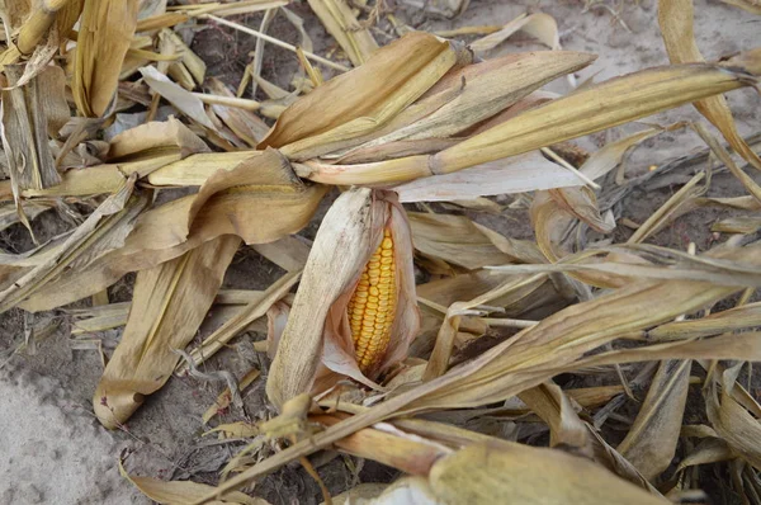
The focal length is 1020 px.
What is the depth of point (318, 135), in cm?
99.7
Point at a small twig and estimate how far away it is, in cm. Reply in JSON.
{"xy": [277, 42], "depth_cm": 123.3}
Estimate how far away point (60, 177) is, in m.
1.05
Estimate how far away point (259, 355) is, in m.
1.08
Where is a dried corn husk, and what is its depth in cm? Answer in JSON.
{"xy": [199, 222], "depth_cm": 103.3}
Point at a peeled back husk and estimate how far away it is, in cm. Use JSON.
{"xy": [332, 295], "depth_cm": 91.9}
